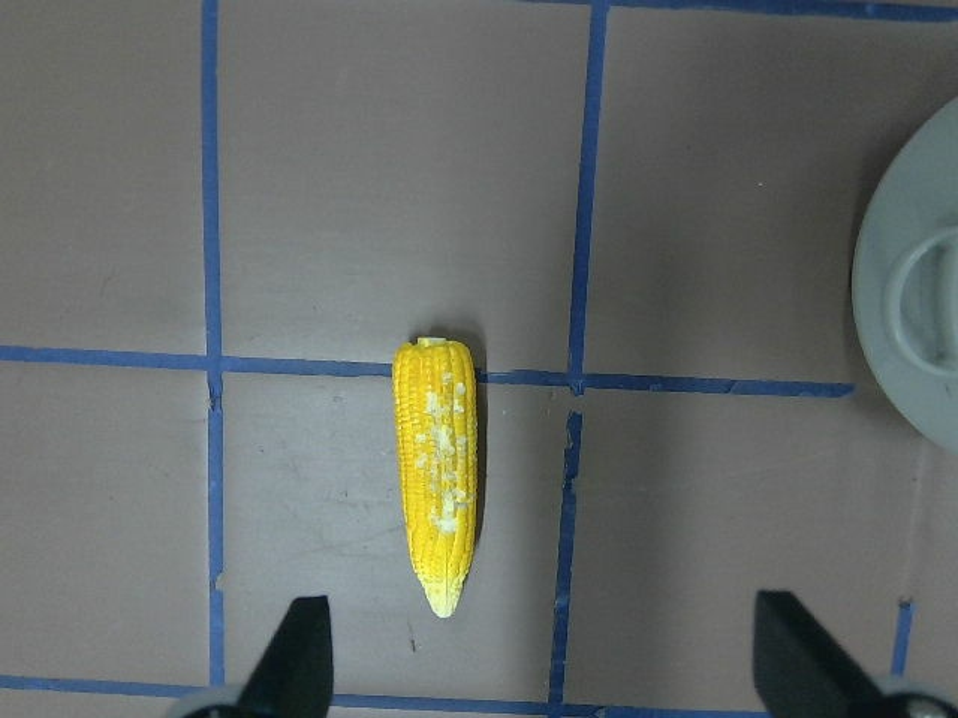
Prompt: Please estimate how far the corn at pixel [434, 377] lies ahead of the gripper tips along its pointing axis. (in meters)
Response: 0.252 meters

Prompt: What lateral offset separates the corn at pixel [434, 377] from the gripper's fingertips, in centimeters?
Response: 4.3 centimeters left

